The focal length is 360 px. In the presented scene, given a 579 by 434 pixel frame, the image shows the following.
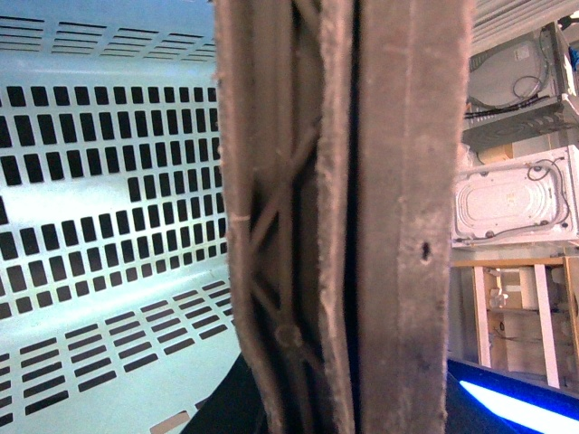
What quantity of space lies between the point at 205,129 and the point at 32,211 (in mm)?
148

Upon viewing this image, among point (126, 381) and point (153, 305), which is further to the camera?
point (153, 305)

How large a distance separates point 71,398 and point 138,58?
0.241m

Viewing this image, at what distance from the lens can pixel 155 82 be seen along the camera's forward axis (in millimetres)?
284

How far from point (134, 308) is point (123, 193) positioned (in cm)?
10.3

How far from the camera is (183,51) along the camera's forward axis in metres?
0.260

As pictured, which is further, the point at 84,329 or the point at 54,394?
the point at 84,329

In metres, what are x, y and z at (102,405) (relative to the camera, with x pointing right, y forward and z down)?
(-0.121, 0.232, 0.120)

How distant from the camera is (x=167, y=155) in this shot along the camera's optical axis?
0.306 meters

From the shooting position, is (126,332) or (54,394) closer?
(54,394)

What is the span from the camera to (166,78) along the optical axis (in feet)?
0.945

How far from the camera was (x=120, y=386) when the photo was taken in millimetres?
245

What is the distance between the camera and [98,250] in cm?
29.5

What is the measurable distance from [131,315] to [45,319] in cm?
6.3

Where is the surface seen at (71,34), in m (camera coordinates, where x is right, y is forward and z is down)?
(-0.124, 0.205, -0.107)

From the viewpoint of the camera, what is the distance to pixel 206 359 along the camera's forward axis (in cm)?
26.5

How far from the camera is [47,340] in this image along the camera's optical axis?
0.284m

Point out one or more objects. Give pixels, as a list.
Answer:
- handles [344,227]
